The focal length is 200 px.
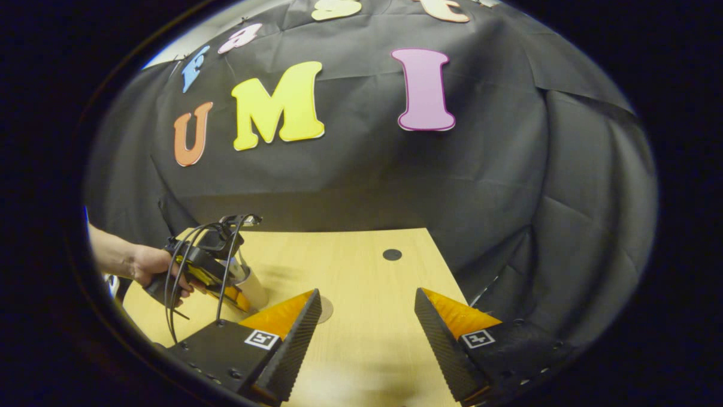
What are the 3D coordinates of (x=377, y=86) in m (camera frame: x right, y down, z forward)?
(0.039, -0.371, 0.445)

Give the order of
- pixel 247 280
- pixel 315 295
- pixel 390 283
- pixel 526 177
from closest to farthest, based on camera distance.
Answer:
pixel 315 295
pixel 247 280
pixel 390 283
pixel 526 177

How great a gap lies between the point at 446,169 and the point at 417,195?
0.415 feet

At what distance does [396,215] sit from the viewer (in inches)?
23.78

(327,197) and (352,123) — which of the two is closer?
(352,123)

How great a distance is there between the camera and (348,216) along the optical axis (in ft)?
2.019

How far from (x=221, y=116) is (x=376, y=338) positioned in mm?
884

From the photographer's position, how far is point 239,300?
26.6 centimetres

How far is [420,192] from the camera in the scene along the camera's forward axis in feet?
1.835

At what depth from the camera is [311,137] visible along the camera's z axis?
20.77 inches

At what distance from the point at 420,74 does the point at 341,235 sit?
1.975ft

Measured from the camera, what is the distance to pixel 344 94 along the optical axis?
0.468 metres

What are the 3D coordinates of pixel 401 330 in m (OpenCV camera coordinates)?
(0.069, 0.261, 0.272)

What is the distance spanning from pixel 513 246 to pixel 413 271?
45.6cm

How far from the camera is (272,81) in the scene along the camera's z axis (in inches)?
18.21

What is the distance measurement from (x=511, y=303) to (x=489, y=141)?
703mm

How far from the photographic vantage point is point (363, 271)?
1.440 feet

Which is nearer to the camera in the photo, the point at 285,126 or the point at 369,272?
the point at 369,272

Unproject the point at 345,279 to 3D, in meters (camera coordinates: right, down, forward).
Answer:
(-0.038, 0.198, 0.414)

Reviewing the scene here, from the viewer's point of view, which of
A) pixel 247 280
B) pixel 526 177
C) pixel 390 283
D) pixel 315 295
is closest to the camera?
pixel 315 295

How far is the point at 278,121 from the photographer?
1.697 ft

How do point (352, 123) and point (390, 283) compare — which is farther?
point (352, 123)

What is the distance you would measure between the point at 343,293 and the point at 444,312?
321 millimetres
